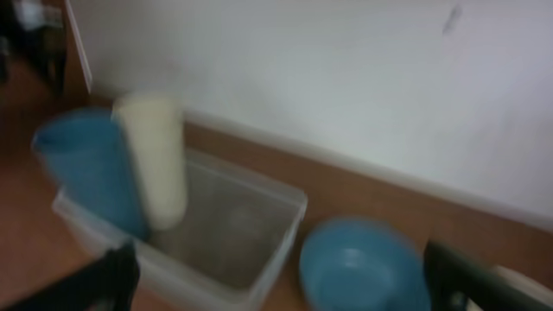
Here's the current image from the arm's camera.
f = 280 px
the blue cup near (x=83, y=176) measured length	18.4 centimetres.
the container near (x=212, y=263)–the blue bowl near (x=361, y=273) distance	22.6 centimetres.
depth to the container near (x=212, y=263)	42.2 centimetres.
